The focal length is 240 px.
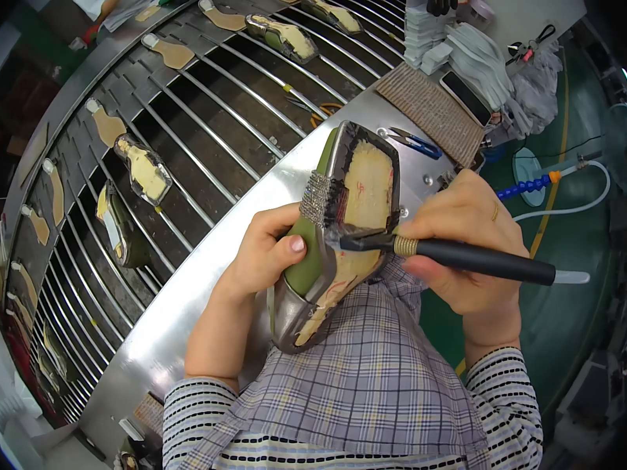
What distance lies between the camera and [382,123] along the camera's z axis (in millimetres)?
417

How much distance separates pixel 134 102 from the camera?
0.426m

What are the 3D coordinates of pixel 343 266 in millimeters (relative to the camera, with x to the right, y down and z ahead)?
(23, 24, 179)

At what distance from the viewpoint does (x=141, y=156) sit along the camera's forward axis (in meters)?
0.367

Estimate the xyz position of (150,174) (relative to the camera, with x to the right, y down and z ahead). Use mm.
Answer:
(-312, -118, 376)

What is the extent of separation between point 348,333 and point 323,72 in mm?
746

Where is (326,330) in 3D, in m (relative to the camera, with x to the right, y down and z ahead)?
(0.017, 0.115, 0.276)

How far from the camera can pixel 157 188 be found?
38.5cm

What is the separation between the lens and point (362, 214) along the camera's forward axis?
0.169m

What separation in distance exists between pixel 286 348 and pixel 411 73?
22.69 inches

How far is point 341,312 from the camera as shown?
0.295 meters

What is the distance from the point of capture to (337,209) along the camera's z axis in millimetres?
158

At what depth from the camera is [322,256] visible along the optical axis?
0.173 m

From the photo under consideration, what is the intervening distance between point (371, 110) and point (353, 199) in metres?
0.347

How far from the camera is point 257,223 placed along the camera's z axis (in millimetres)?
221
